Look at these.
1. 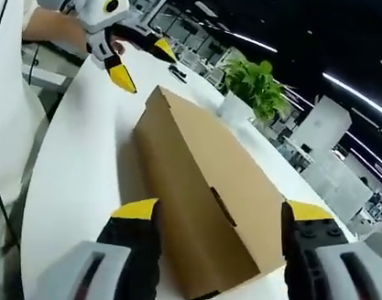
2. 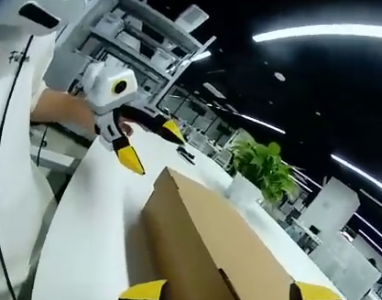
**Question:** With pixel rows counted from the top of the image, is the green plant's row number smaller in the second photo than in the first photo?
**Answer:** no

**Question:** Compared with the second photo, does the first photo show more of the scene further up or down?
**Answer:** down

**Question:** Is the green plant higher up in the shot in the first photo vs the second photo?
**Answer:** yes

